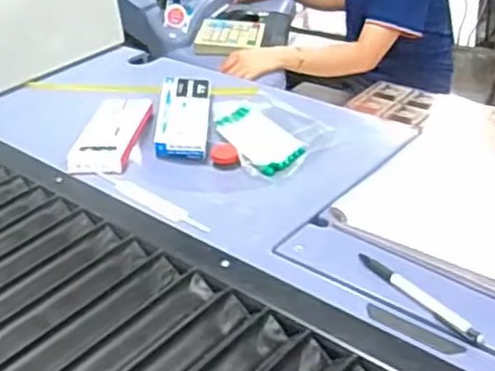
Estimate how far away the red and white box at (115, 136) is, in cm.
94.4
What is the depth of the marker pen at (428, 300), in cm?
62.1
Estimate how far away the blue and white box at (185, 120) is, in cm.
98.3
